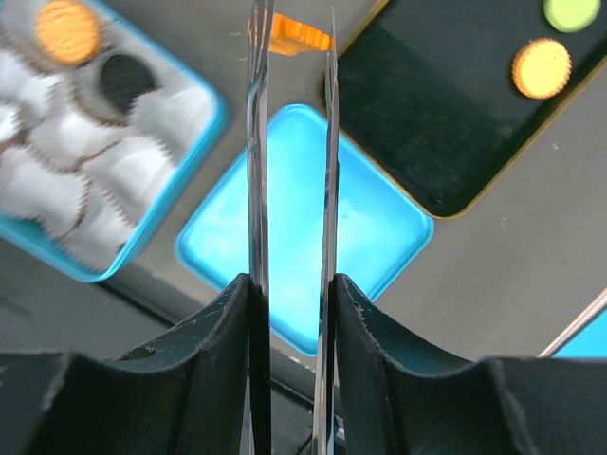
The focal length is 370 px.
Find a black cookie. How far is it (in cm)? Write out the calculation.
Location: (125, 78)
Opposite edges: (104, 95), (143, 63)
Size in the image = √((143 − 104)² + (95 − 63)²) = 50 px
True size ≈ 4.2 cm
Depth = focal length × true size ÷ size in the image = 370 × 4.2 ÷ 50 = 31.1 cm
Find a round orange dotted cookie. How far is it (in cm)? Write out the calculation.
Location: (68, 27)
Opposite edges: (36, 32), (101, 32)
Size in the image = 101 − 36 = 65 px
True size ≈ 5.0 cm
Depth = focal length × true size ÷ size in the image = 370 × 5.0 ÷ 65 = 28.5 cm
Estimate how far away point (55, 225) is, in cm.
31.4
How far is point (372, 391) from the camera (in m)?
0.065
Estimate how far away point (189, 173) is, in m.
0.324
